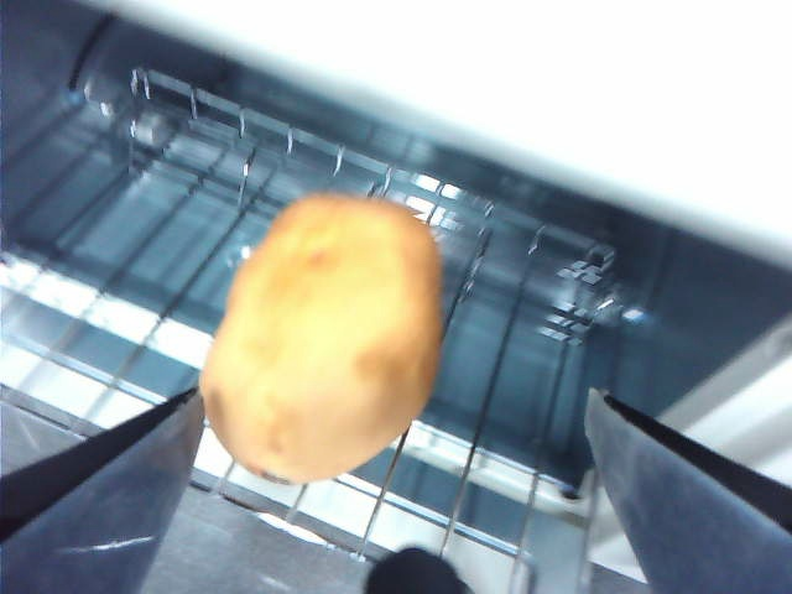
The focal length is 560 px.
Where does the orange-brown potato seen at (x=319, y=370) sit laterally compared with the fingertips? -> left: 20 mm
